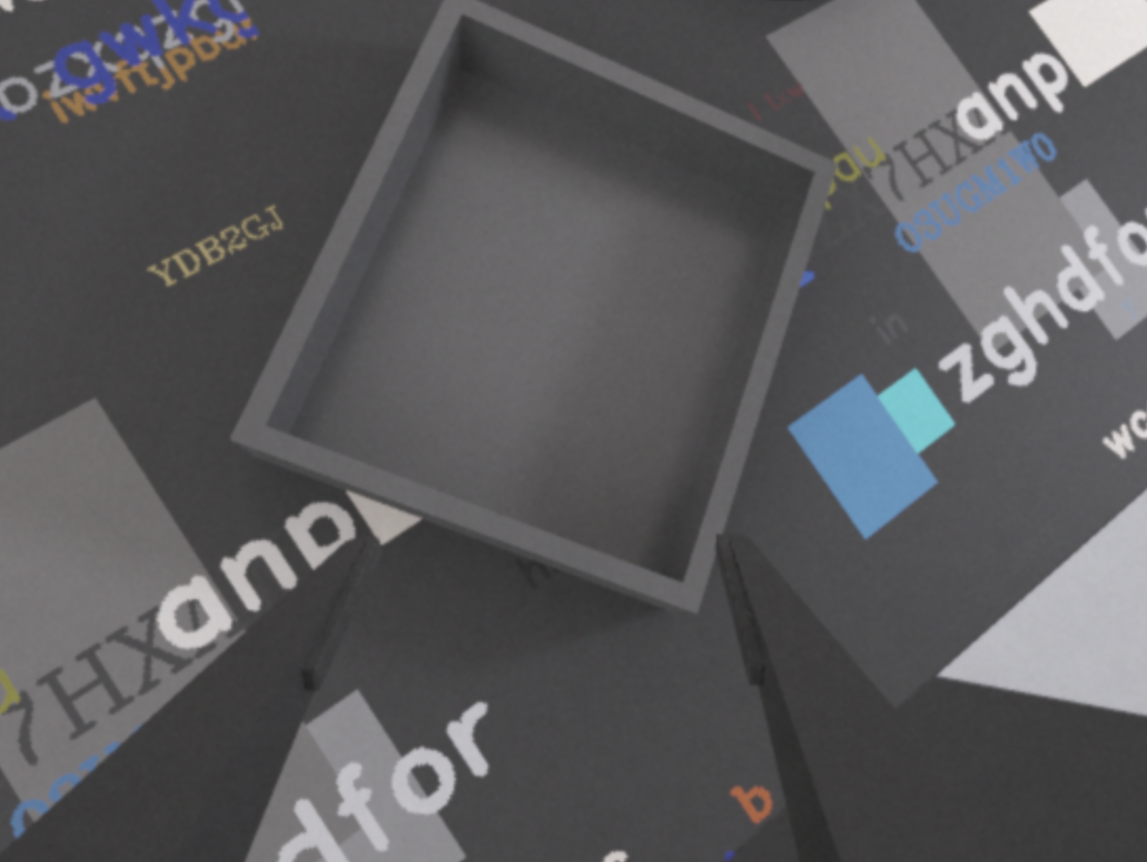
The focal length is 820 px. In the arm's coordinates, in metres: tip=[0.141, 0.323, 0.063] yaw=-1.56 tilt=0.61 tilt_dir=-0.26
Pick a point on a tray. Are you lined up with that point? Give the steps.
Tray: at (547, 310)
Spot straight below the gripper: (504, 559)
Error right in the image ~ 0.013 m
Error up in the image ~ 0.087 m
Image right, in the arm's axes = (cos(yaw), sin(yaw)) = (cos(-1.56), sin(-1.56)) = (0.011, -1.000)
Image up, in the arm's axes = (-sin(yaw), cos(yaw)) = (1.000, 0.011)
Move = error right * image right + error up * image up = 0.013 * (0.011, -1.000) + 0.087 * (1.000, 0.011) = (0.087, -0.012) m
New position = tip + move = (0.141, 0.323) + (0.087, -0.012) = (0.228, 0.311) m
Length of the move = sqrt(0.087**2 + (-0.012)**2) = 0.088 m
Lined up (within 0.02 m)? 0.088 >= 0.02, so no
